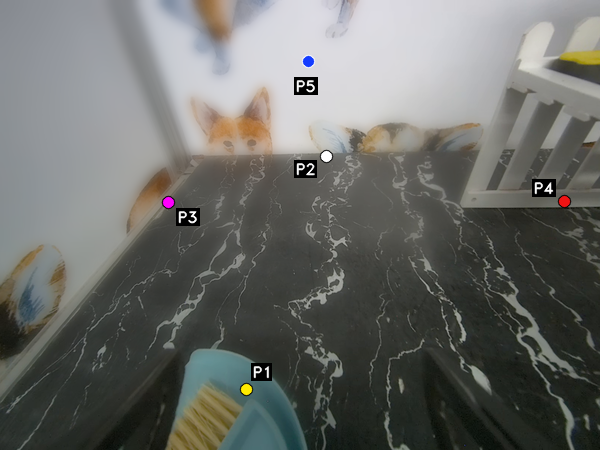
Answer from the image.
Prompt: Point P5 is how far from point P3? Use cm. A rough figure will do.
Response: Looks like 29 cm.

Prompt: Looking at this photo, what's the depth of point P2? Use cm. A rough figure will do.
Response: About 43 cm from the camera.

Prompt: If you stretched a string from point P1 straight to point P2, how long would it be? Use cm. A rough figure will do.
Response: Straight line: 35 cm.

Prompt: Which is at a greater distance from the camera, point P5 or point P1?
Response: Farther: point P5

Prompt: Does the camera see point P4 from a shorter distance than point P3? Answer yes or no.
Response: Yes.

